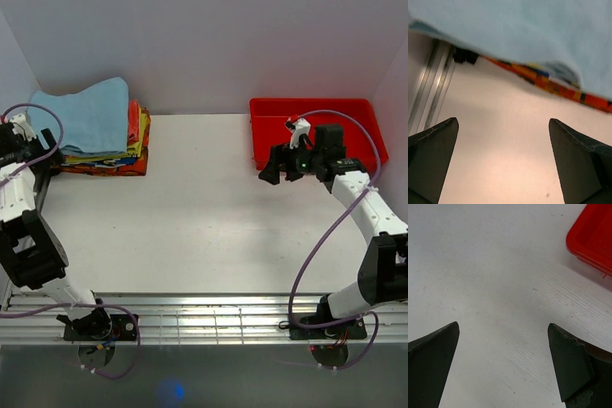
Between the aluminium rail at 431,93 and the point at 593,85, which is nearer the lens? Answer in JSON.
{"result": "point at 593,85"}
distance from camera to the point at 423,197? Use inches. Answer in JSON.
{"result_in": 3.6}
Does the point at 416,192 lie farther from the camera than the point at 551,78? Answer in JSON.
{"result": false}
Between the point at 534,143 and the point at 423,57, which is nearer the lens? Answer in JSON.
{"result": "point at 423,57"}
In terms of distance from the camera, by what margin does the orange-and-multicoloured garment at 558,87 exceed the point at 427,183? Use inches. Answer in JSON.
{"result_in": 8.6}
